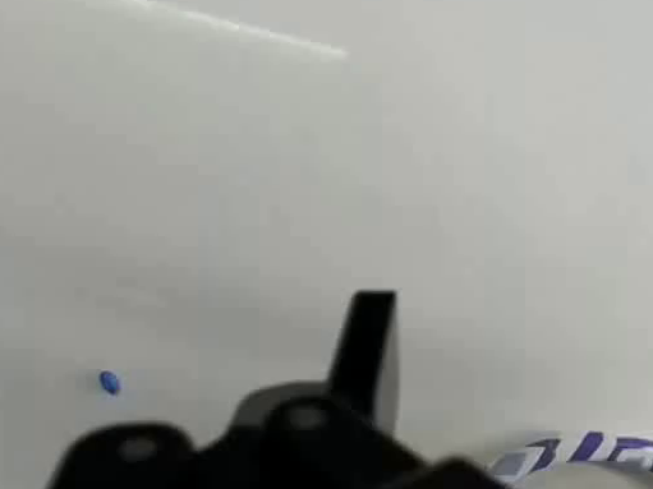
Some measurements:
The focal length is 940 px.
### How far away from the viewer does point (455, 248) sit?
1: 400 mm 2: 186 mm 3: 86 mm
1: 400 mm

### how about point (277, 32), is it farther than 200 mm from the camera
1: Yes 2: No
1: Yes

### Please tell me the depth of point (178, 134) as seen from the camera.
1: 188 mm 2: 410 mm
2: 410 mm

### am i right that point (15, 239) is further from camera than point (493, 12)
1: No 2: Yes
2: Yes

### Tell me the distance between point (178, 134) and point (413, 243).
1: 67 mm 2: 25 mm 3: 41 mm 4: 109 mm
4: 109 mm

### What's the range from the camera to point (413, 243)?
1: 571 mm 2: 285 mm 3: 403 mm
3: 403 mm

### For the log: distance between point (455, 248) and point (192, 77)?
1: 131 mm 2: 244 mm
1: 131 mm

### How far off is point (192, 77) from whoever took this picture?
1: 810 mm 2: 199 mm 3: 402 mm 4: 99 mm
3: 402 mm

